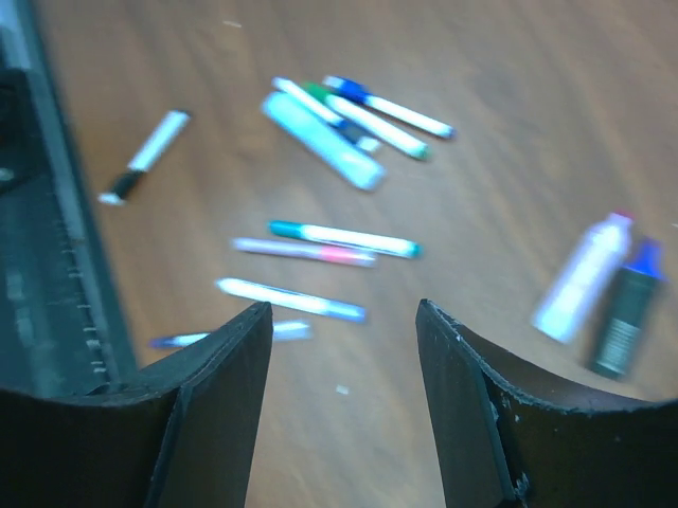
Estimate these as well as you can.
Please report the left/right offset of the green-ended pen at (x=389, y=246) from the gripper. [cm] right 3.3 cm
How far are the pincers' tips from the teal highlighter at (x=281, y=106)? [cm] 25.8 cm
Would the hand remain short of the green-ended pen at (x=389, y=246) following a 8 cm forward move along its axis? Reply YES or NO. YES
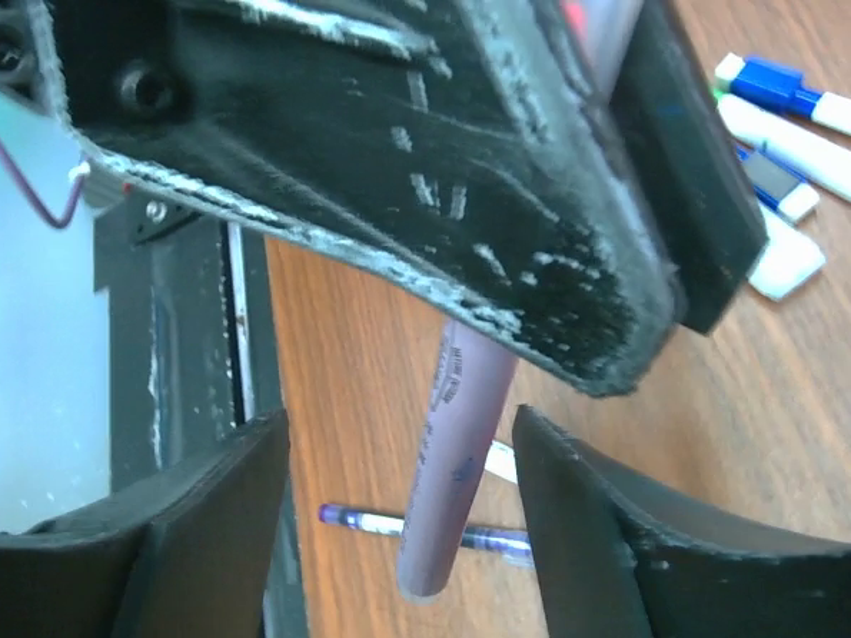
Please report the left/right offset of the blue-capped pen at (x=773, y=86) from the gripper. [cm] right 14.4 cm
Would the hand remain short of the blue-capped pen at (x=773, y=86) following a 30 cm forward move along its axis? Reply YES or NO. NO
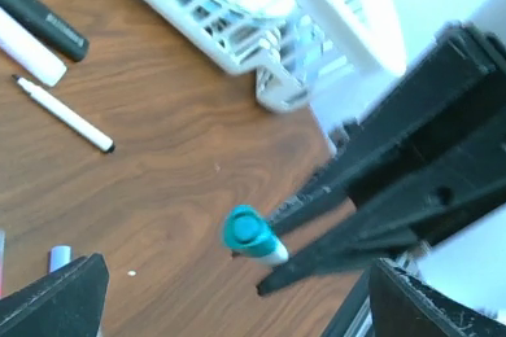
Please report the left/right offset of the slim white pen at (x=40, y=96) from the gripper. [cm] left 14.9 cm
Would the hand remain short of the slim white pen at (x=40, y=96) following a 31 cm forward move along its axis? Reply YES or NO. NO
